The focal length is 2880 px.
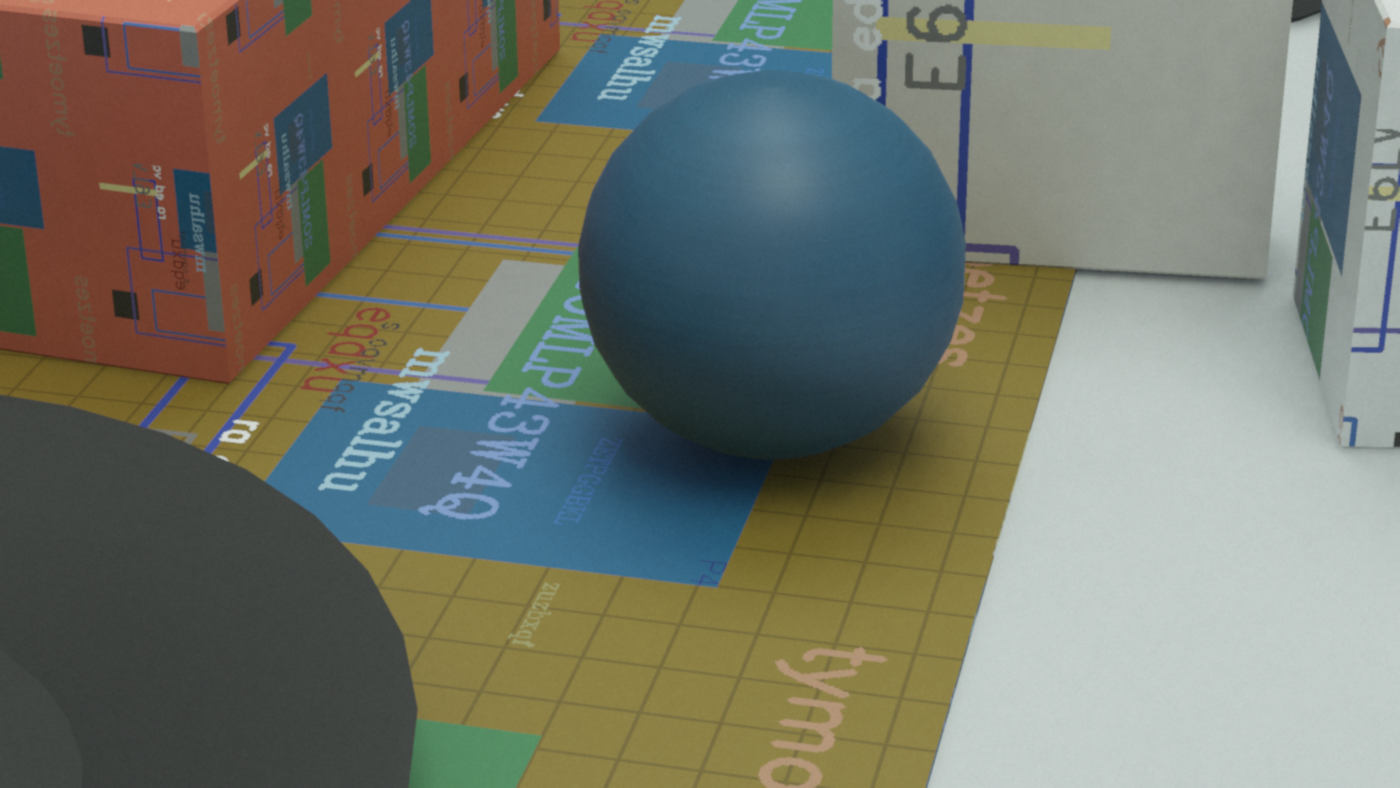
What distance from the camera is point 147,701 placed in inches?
16.70

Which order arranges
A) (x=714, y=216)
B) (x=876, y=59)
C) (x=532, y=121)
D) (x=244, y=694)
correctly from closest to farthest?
(x=244, y=694) < (x=714, y=216) < (x=876, y=59) < (x=532, y=121)

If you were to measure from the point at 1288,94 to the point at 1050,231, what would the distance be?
0.375 ft

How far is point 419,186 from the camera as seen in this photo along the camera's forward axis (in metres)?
0.604

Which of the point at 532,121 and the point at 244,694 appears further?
the point at 532,121

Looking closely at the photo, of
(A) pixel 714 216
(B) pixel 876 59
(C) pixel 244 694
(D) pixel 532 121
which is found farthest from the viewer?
(D) pixel 532 121

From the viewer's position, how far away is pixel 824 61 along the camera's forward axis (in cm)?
67.0

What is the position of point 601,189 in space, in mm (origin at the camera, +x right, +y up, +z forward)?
(-17, 34, 485)

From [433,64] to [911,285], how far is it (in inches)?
6.57

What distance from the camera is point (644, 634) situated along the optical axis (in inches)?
17.88

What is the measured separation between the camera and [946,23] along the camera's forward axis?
1.803ft

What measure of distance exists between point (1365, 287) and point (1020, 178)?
0.090 m

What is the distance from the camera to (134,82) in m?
0.505

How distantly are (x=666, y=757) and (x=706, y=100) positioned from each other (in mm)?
116

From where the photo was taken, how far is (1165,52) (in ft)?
1.791

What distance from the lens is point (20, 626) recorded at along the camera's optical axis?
447 mm

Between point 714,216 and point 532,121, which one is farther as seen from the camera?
point 532,121

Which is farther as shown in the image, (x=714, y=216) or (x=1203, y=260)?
(x=1203, y=260)

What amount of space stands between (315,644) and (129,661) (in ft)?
0.099

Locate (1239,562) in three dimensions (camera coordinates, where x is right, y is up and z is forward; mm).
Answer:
(89, -28, 475)

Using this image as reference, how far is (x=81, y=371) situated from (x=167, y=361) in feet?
0.057

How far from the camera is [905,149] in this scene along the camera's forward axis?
18.82 inches

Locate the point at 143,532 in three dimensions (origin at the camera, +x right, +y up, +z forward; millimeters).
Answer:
(-89, -22, 458)
